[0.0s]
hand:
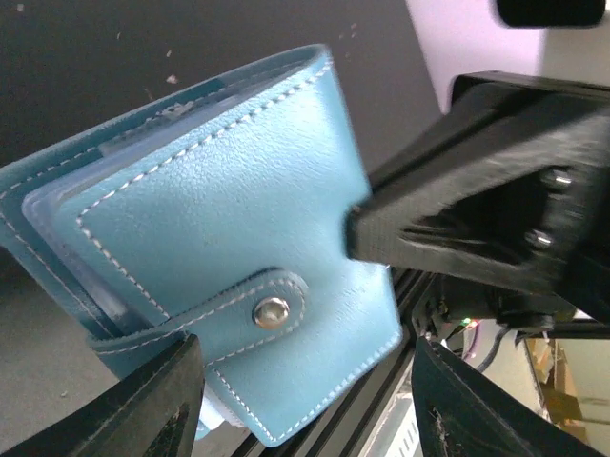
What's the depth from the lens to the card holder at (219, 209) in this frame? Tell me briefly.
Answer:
About 3.3 inches.
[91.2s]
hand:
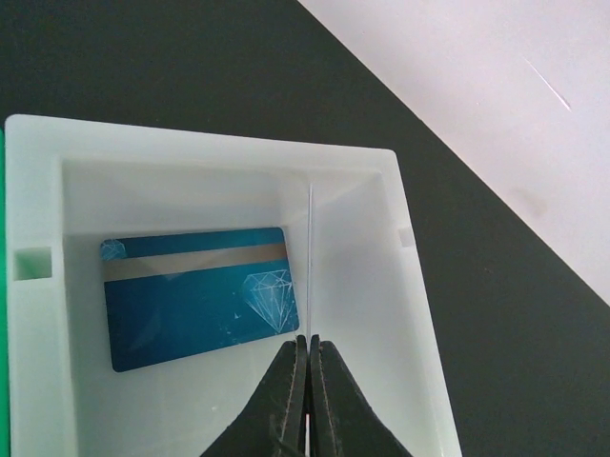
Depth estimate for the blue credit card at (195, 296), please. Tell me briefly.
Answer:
Its depth is about 6.6 inches.
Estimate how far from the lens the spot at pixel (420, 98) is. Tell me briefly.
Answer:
The depth is 11.4 inches.
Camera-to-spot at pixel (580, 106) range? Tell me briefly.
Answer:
Maybe 9.6 inches.
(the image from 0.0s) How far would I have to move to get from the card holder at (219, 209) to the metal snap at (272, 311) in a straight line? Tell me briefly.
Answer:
Roughly 1.2 inches.
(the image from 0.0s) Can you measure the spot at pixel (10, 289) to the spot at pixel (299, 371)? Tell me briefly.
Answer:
5.3 inches
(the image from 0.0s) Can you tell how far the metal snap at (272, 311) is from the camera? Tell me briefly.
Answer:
Depth: 3.9 inches.
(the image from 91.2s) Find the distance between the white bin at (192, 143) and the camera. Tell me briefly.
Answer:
Approximately 4.1 inches.
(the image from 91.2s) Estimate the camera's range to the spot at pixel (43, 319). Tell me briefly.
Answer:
It's roughly 3.1 inches from the lens.
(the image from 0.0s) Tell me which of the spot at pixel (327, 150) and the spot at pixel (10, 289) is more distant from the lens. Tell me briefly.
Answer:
That's the spot at pixel (10, 289).
